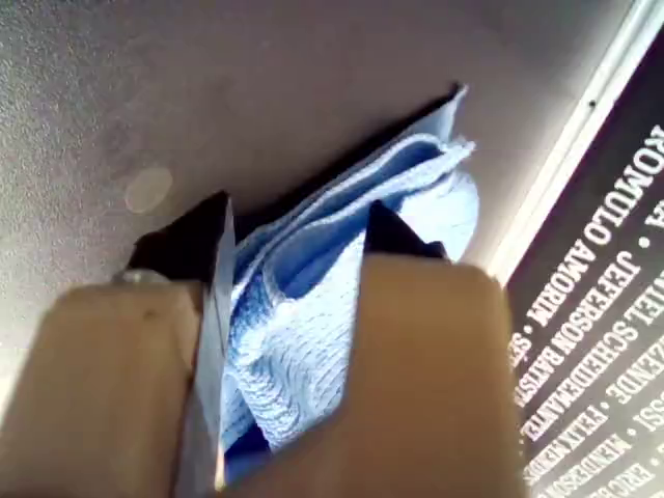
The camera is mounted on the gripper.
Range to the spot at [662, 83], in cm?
About 48.9 centimeters.

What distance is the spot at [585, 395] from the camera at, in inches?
Around 29.3 inches.

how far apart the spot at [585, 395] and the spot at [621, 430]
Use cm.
They're about 6.2 centimeters apart.

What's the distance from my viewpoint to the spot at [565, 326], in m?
It's roughly 0.707 meters from the lens.

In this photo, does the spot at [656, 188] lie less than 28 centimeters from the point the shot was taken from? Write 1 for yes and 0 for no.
0

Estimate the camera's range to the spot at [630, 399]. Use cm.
69.6 centimeters, roughly.

